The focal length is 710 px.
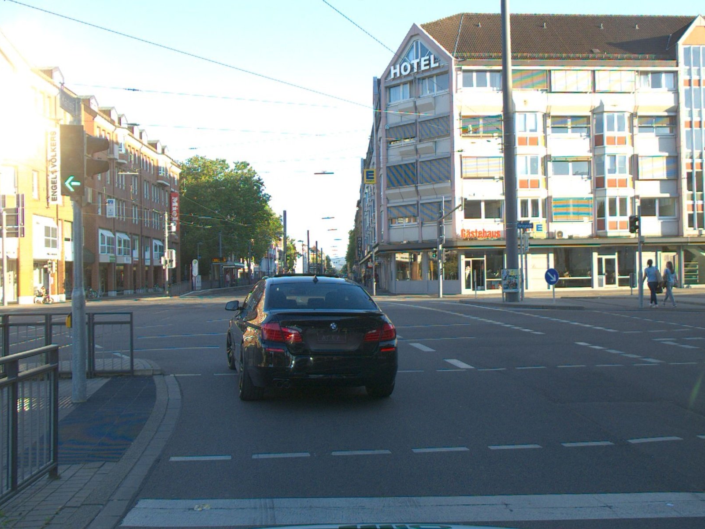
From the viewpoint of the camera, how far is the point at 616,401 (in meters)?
8.39

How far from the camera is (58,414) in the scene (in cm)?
529

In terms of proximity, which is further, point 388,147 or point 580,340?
point 388,147

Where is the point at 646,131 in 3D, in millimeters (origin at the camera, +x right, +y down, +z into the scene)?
(24213, -10441, 58362)

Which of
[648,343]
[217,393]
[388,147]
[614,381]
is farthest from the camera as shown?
[388,147]

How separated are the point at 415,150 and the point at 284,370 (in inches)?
1895

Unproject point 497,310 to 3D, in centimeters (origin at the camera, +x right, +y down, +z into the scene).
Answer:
(514, 153, 2517)

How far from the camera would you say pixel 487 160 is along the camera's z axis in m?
52.4

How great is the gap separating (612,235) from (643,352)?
4191cm

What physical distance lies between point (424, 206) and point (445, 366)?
42.7 meters

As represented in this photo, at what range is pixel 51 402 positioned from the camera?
521 centimetres

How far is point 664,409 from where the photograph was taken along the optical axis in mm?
7958

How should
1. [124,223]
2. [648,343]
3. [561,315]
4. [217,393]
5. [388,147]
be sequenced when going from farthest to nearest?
1. [124,223]
2. [388,147]
3. [561,315]
4. [648,343]
5. [217,393]

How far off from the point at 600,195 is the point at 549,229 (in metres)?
4.81

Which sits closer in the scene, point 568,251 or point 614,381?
point 614,381

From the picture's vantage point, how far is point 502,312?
23996mm

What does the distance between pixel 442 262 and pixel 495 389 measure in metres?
44.5

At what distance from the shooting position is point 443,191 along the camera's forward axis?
5264cm

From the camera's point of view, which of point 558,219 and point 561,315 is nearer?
point 561,315

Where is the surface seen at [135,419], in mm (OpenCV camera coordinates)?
(-2231, 1519, 7351)

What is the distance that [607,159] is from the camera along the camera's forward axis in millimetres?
53119

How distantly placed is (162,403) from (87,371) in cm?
281

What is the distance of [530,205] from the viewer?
5246 cm
